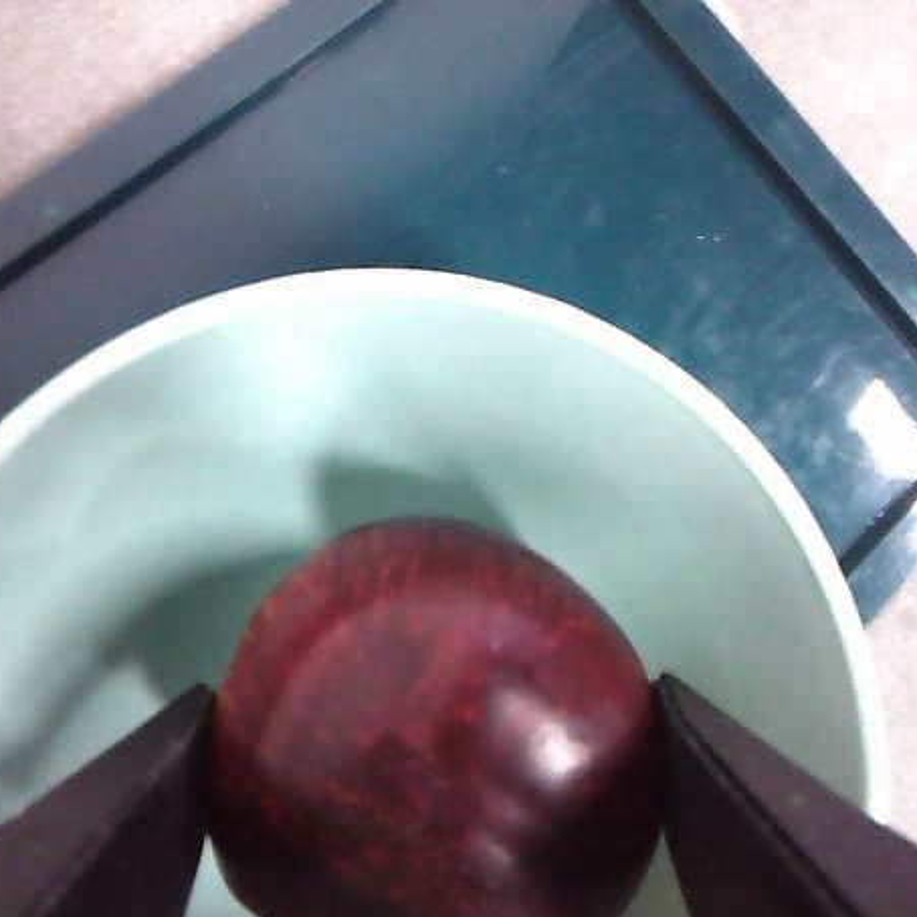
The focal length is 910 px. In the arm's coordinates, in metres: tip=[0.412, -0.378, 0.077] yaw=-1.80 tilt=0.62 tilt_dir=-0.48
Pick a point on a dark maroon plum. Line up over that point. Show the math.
Dark maroon plum: at (433, 746)
Going straight down, the gripper lands at: (444, 706)
Error right in the picture ≈ -0.005 m
Error up in the picture ≈ -0.004 m
Picture right, in the arm's axes = (cos(yaw), sin(yaw)) = (cos(-1.80), sin(-1.80)) = (-0.227, -0.974)
Picture up, in the arm's axes = (-sin(yaw), cos(yaw)) = (0.974, -0.227)
Move = error right × picture right + error up × picture up = -0.005 × (-0.227, -0.974) + (-0.004) × (0.974, -0.227) = (-0.003, 0.006) m
New position = tip + move = (0.412, -0.378) + (-0.003, 0.006) = (0.409, -0.372) m
Distance to move = √((-0.003)² + 0.006²) = 0.007 m
Lined up to begin with (within 0.02 m)? 0.007 < 0.02, so yes
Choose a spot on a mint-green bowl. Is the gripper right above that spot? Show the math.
Mint-green bowl: at (382, 384)
Going straight down, the gripper lands at: (444, 706)
Error right in the picture ≈ -0.008 m
Error up in the picture ≈ 0.047 m
Picture right, in the arm's axes = (cos(yaw), sin(yaw)) = (cos(-1.80), sin(-1.80)) = (-0.227, -0.974)
Picture up, in the arm's axes = (-sin(yaw), cos(yaw)) = (0.974, -0.227)
Move = error right × picture right + error up × picture up = -0.008 × (-0.227, -0.974) + 0.047 × (0.974, -0.227) = (0.048, -0.003) m
New position = tip + move = (0.412, -0.378) + (0.048, -0.003) = (0.460, -0.381) m
Distance to move = √(0.048² + (-0.003)²) = 0.048 m
Lined up (within 0.02 m)? 0.048 ≥ 0.02, so no
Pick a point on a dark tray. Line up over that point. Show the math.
Dark tray: at (586, 164)
Going straight down, the gripper lands at: (444, 706)
Error right in the picture ≈ 0.037 m
Error up in the picture ≈ 0.107 m
Picture right, in the arm's axes = (cos(yaw), sin(yaw)) = (cos(-1.80), sin(-1.80)) = (-0.227, -0.974)
Picture up, in the arm's axes = (-sin(yaw), cos(yaw)) = (0.974, -0.227)
Move = error right × picture right + error up × picture up = 0.037 × (-0.227, -0.974) + 0.107 × (0.974, -0.227) = (0.096, -0.060) m
New position = tip + move = (0.412, -0.378) + (0.096, -0.060) = (0.508, -0.438) m
Distance to move = √(0.096² + (-0.060)²) = 0.113 m
Lined up to begin with (within 0.02 m)? 0.113 ≥ 0.02, so no
